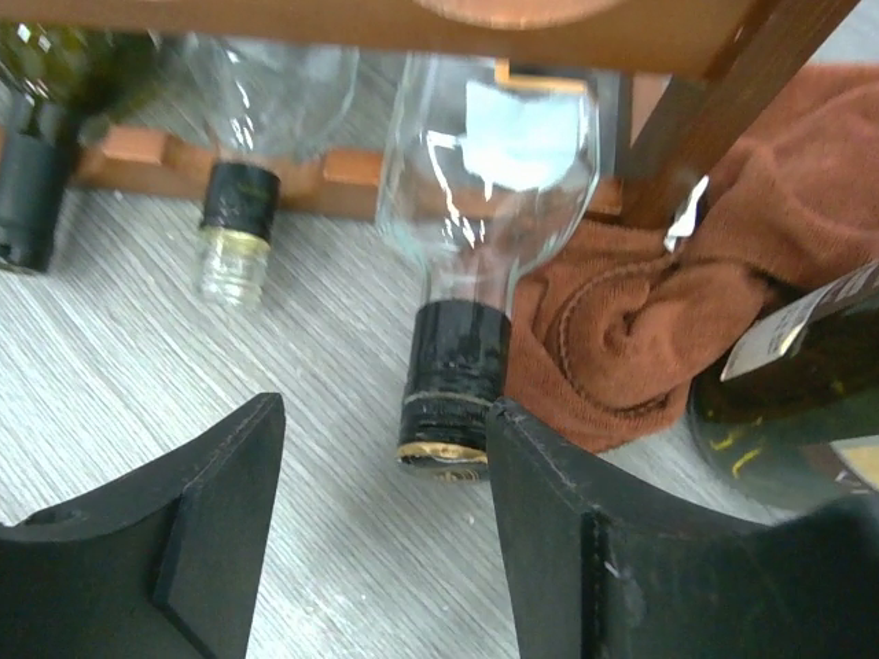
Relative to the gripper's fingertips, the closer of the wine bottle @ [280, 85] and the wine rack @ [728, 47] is the wine rack.
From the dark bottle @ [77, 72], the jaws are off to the right as seen in the photo.
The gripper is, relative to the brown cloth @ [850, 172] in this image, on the left.
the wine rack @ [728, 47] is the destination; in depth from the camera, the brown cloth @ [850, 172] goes closer
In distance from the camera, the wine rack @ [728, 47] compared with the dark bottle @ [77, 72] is closer.
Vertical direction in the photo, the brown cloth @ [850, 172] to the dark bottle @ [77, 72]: up.
